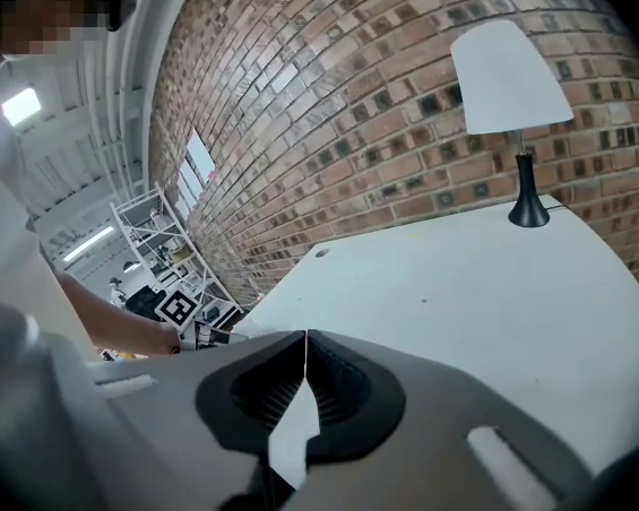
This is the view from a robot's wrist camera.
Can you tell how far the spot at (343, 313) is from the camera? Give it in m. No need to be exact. 0.32m
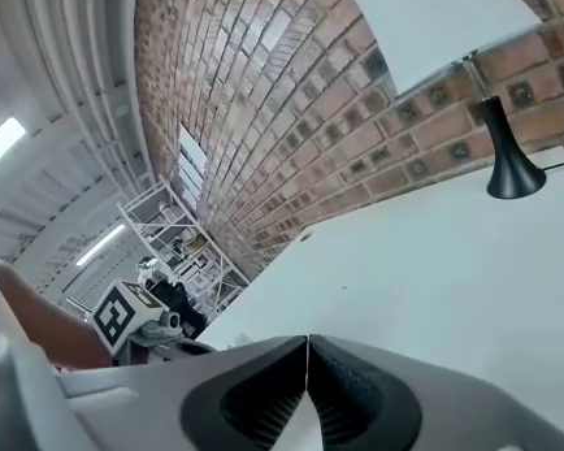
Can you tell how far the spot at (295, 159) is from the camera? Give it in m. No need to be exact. 0.64m
